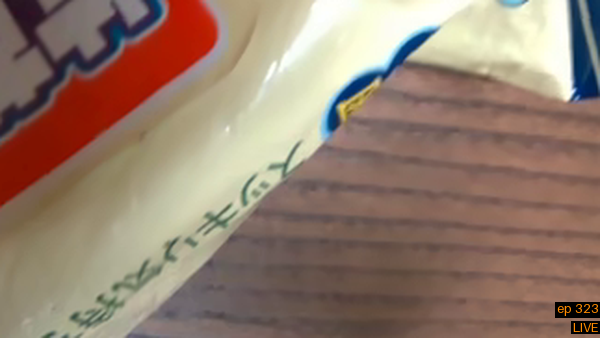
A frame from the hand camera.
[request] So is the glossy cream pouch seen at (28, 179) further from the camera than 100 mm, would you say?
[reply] No
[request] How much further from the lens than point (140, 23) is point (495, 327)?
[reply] Roughly 85 mm
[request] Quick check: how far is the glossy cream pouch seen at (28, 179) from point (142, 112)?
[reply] Roughly 16 mm
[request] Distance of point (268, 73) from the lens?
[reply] Roughly 72 mm
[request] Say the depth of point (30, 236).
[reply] Roughly 74 mm
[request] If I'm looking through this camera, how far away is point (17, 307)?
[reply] Roughly 75 mm
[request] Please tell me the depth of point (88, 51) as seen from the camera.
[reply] Roughly 73 mm
